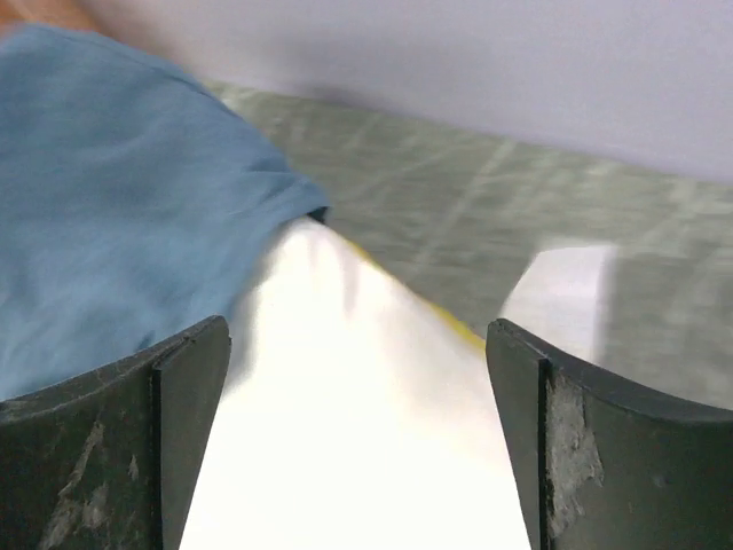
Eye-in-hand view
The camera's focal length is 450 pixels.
point (357,61) camera depth	45 cm
estimated 3D distance, point (527,490) to point (357,61)	43 cm
excess range of point (531,229) relative to point (527,490)	31 cm
point (636,448) depth (from camera)	7 cm
